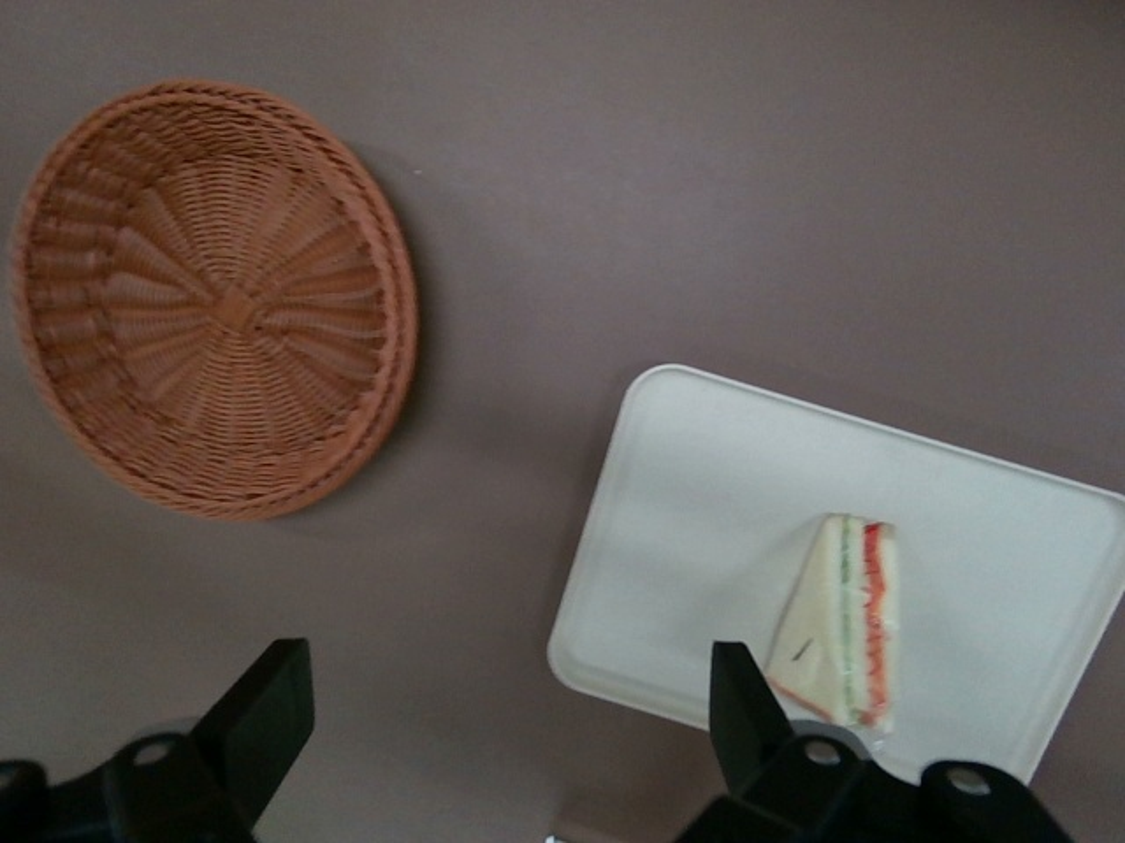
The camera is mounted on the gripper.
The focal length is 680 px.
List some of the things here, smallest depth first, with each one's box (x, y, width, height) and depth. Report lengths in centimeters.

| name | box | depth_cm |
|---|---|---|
| brown wicker basket | [14, 81, 403, 439] | 49.7 |
| white tray | [548, 365, 577, 415] | 50.2 |

